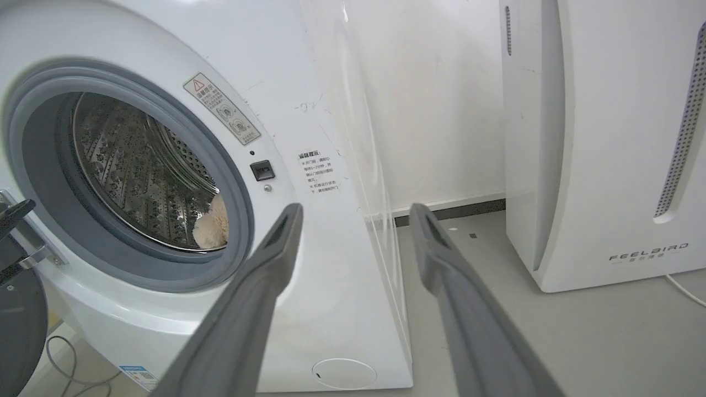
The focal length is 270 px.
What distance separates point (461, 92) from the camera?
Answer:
70.4cm or so.
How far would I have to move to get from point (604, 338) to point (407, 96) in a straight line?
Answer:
66.9cm
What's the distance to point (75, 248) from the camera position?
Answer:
Around 40.0cm.
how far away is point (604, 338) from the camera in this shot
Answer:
It's 48.3cm away.
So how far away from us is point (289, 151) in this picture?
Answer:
It's roughly 26.9cm from the lens.
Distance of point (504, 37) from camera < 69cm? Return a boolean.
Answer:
True
